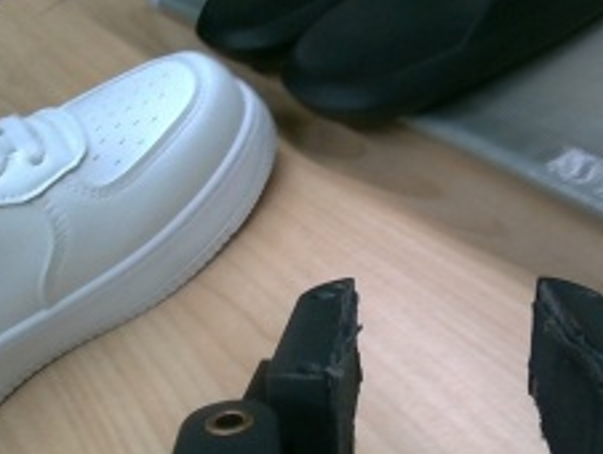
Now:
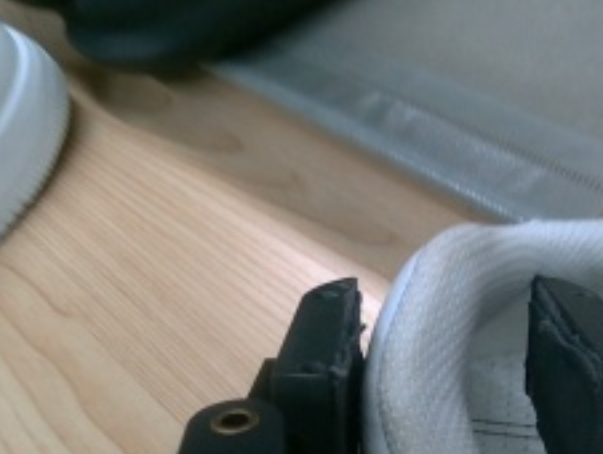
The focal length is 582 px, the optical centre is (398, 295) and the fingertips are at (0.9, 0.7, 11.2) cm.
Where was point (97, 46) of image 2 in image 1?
[314, 95]
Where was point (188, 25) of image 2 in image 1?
[400, 80]
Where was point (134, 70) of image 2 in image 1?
[341, 119]
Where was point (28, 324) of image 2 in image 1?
[235, 345]
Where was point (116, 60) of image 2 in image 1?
[331, 108]
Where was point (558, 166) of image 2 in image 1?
out of view
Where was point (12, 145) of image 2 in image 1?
[232, 181]
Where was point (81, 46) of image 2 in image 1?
[299, 95]
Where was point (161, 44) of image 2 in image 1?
[373, 95]
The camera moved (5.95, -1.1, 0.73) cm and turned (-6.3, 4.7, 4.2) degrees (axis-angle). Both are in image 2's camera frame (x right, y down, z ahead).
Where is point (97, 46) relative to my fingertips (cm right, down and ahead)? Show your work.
Match in image 1: (314, 95)
Lens distortion: small
Corrected for the turn = (314, 95) rotated by (6.3, -4.7, -4.2) degrees = (242, 25)
Disparity in x = 242 − 97 = 145 px
Pixels from centre = 242 − 398 = -156 px
Depth = (focal length × move right − pixels from centre × move ahead) ÷ disparity = (582 × 5.95 − (-156) × 0.73) ÷ 145 = (3462.9 − (-113.88)) ÷ 145 = 3576.78 ÷ 145 = 24.7 cm
Right of the camera ≈ -13.0 cm
Down from the camera ≈ -10.6 cm
Offset = (right, down, depth) − fingertips = (-13.0, -10.6, 24.7) − (0.9, 0.7, 11.2) = (-13.9, -11.3, 13.5) cm
Would the fingertips close on that exact spot? no
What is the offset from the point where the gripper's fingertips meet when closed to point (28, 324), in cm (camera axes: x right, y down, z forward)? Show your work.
Match in image 1: (235, 345)
Lens distortion: small
Corrected for the turn = (235, 345) rotated by (6.3, -4.7, -4.2) degrees = (185, 295)
Disparity in x = 185 − 28 = 157 px
Pixels from centre = 185 − 398 = -213 px
Depth = (focal length × move right − pixels from centre × move ahead) ÷ disparity = (582 × 5.95 − (-213) × 0.73) ÷ 157 = (3462.9 − (-155.49)) ÷ 157 = 3618.39 ÷ 157 = 23.0 cm
Right of the camera ≈ -14.8 cm
Down from the camera ≈ 1.1 cm
Offset = (right, down, depth) − fingertips = (-14.8, 1.1, 23.0) − (0.9, 0.7, 11.2) = (-15.7, 0.4, 11.8) cm
Would the fingertips close on that exact spot? no
